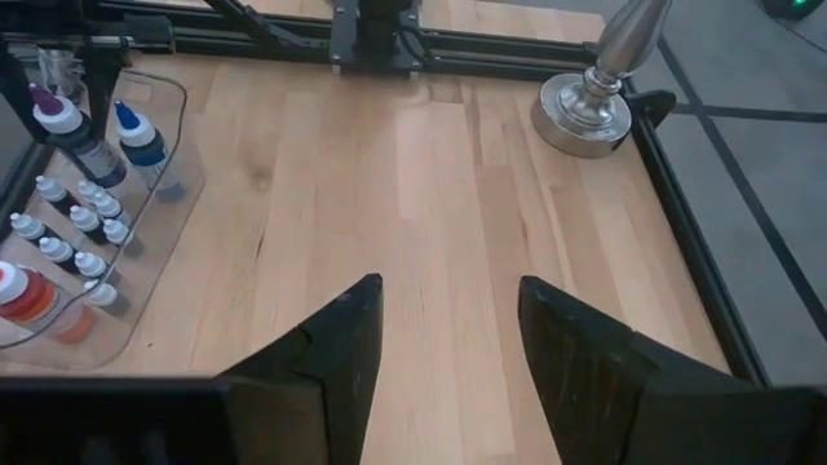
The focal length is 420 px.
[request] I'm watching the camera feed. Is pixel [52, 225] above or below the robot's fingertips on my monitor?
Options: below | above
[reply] above
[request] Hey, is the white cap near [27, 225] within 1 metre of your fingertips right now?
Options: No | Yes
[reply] Yes
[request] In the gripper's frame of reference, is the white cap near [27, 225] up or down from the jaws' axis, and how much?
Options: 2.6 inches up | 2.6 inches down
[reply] 2.6 inches down
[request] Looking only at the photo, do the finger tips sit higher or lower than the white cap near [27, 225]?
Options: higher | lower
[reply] lower
